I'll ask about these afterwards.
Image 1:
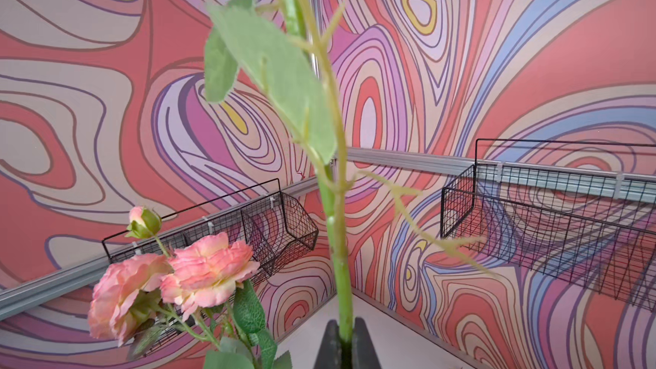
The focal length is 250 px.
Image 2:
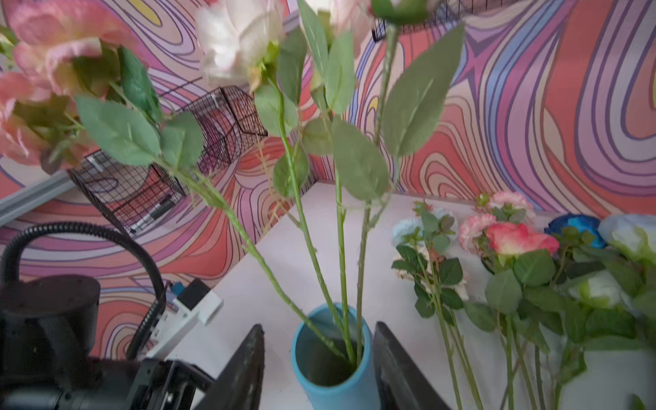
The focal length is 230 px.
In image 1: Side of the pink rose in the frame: left.
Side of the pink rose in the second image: right.
